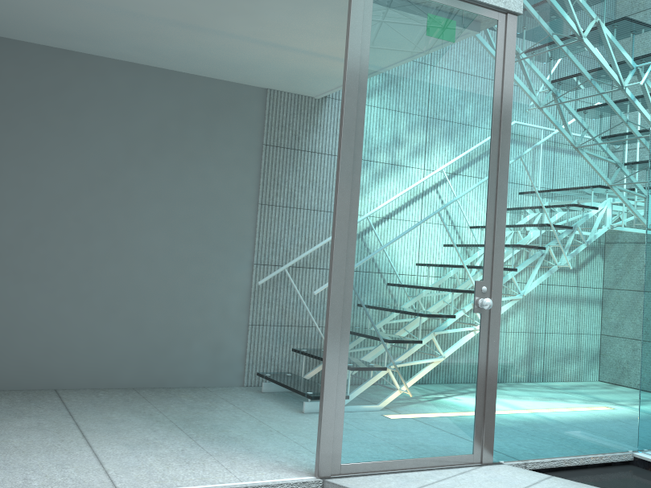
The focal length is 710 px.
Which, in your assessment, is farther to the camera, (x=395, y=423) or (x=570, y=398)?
(x=570, y=398)

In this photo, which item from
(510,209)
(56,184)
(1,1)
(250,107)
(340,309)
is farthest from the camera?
(250,107)

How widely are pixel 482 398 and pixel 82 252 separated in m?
2.51

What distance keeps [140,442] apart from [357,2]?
209 centimetres

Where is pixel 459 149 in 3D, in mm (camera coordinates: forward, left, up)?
(3106, -587, 414)

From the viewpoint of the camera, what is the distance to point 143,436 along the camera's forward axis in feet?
10.8

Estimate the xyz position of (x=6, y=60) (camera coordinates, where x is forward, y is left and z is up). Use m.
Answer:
(4.12, 1.82, 1.05)

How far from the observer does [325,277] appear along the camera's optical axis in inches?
198

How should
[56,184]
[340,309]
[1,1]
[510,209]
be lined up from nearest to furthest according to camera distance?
1. [340,309]
2. [510,209]
3. [1,1]
4. [56,184]

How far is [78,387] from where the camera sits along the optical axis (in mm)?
4301

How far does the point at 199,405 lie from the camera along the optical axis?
404 centimetres

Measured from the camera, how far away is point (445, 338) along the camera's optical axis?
121 inches

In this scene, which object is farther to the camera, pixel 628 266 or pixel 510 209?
pixel 628 266

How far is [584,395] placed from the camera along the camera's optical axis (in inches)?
135

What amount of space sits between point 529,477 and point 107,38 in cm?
312

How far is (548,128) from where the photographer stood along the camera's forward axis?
3334mm

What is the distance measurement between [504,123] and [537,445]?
4.90ft

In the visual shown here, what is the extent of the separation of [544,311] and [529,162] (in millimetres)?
700

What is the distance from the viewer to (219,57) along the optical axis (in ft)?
13.7

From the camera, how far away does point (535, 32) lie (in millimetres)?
3299

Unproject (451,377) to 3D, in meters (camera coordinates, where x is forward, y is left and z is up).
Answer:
(3.09, -0.55, -0.58)

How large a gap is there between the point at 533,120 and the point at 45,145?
2.77 metres
